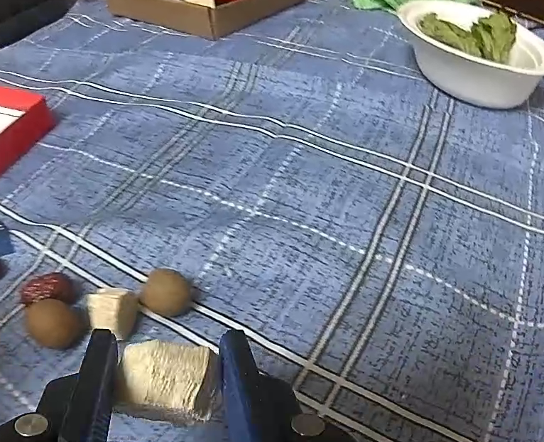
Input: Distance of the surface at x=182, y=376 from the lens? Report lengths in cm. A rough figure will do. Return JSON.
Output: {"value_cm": 10}
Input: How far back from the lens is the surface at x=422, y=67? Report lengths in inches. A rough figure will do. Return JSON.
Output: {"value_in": 14}
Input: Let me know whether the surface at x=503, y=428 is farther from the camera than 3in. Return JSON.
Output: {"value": true}
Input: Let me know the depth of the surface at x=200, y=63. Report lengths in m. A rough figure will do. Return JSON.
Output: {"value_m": 0.36}
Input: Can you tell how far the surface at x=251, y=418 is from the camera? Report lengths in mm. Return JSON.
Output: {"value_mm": 82}
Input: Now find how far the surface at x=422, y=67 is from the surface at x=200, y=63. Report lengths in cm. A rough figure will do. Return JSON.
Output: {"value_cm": 20}
